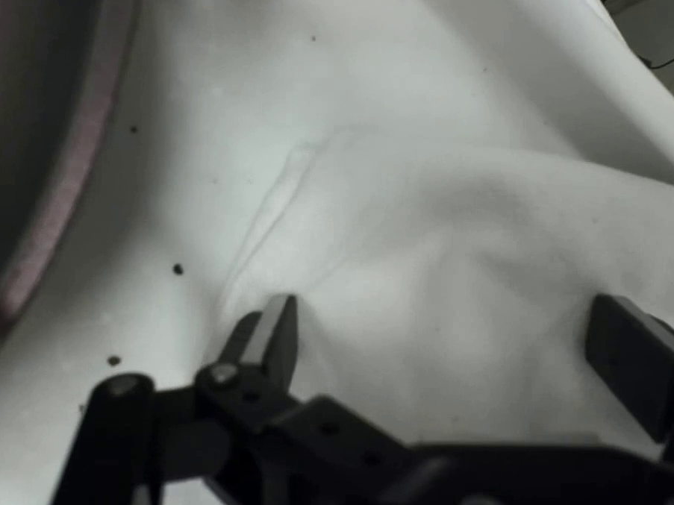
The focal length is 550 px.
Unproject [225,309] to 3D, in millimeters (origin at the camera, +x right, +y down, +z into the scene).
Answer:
(-32, 16, 156)

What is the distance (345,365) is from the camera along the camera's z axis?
156 mm

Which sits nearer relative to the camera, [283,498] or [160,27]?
[283,498]

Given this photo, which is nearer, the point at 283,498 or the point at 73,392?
the point at 283,498

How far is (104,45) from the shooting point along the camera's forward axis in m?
0.101

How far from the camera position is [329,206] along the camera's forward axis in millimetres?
157

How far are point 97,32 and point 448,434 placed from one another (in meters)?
0.135

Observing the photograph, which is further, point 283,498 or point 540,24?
point 540,24

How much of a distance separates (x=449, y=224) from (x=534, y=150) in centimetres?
4.1

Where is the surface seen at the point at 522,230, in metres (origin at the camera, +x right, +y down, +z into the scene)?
(0.053, -0.006, 0.157)

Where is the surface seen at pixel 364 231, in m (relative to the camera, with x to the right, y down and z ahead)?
(0.008, -0.006, 0.158)

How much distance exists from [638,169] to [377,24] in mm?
92

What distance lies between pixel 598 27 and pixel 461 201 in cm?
5.8

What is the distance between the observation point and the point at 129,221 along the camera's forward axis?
0.500 feet

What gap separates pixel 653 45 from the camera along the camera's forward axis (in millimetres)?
1027

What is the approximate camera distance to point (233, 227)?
0.158 meters

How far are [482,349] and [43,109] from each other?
0.135 m

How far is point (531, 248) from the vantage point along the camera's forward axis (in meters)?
0.158

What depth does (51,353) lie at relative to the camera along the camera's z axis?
0.151 metres

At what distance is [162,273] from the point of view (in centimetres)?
15.5

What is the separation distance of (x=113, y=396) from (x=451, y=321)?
3.73 inches
